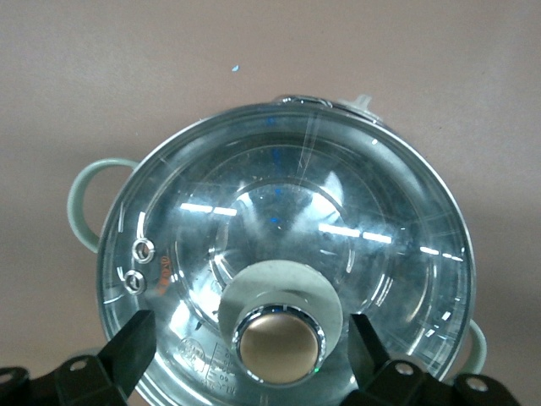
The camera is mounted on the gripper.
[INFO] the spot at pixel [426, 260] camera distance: 21 cm.
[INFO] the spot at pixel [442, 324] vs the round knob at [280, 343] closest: The round knob at [280, 343].
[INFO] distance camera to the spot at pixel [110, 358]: 11 cm.
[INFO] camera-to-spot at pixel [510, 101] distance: 31 cm.
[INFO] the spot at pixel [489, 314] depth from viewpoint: 35 cm.
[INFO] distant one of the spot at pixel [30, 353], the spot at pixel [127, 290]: The spot at pixel [30, 353].
